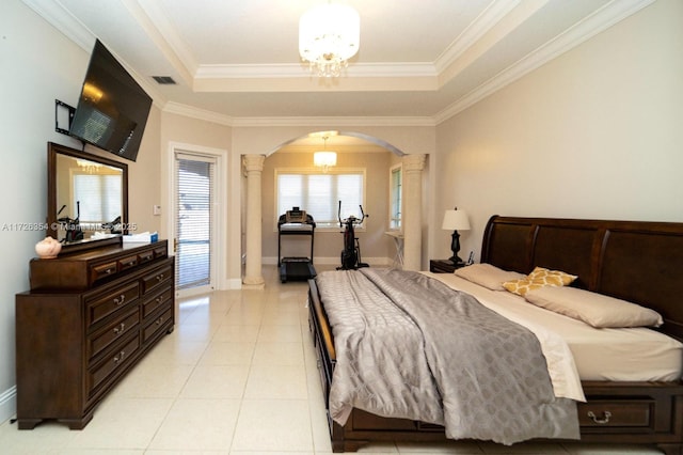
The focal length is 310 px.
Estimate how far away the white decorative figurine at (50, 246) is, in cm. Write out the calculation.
Endpoints: (35, 247), (61, 247)
True size ≈ 17.3 cm
Apparent size = 61 - 35 = 26 px
Distance from the camera = focal length × true size / apparent size = 310 × 17.3 / 26 = 206.3 cm
